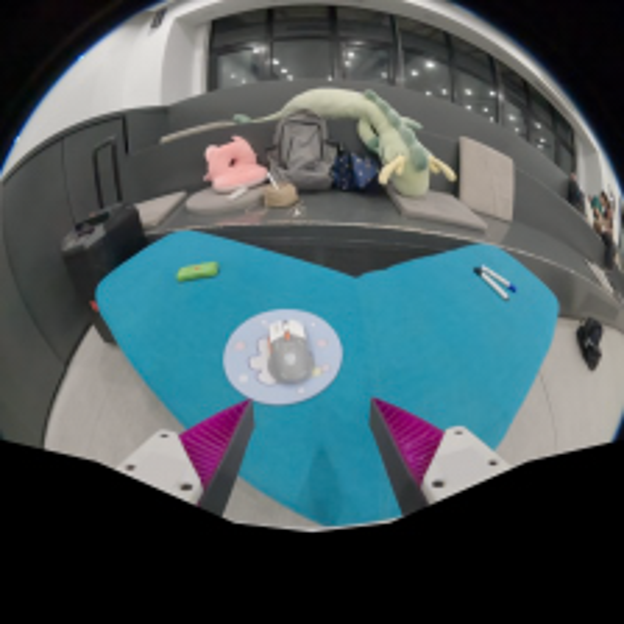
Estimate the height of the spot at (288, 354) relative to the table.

4.3 cm

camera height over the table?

32.8 cm

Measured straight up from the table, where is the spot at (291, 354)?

4.3 cm

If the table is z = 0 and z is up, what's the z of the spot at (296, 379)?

2.0 cm

